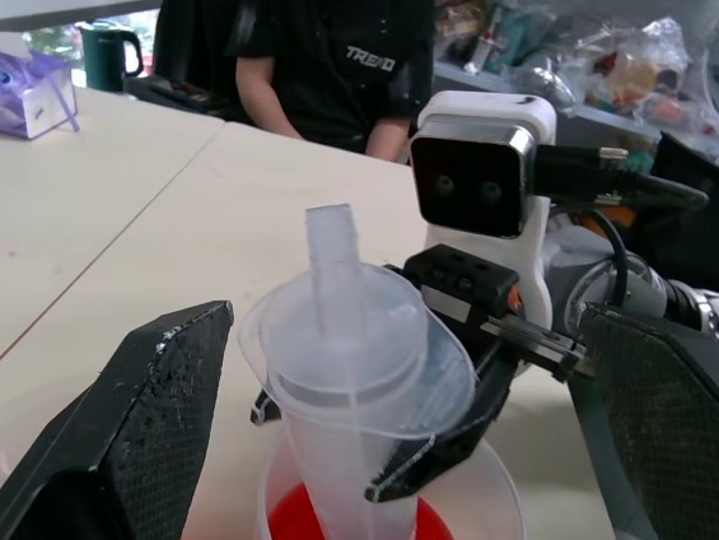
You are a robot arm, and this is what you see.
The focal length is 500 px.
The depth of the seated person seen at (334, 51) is 102.5 cm.
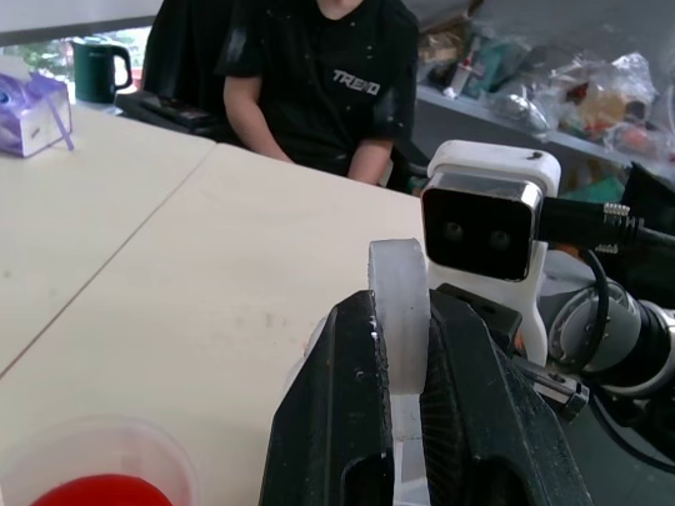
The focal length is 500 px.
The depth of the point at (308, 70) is 103.1 cm.
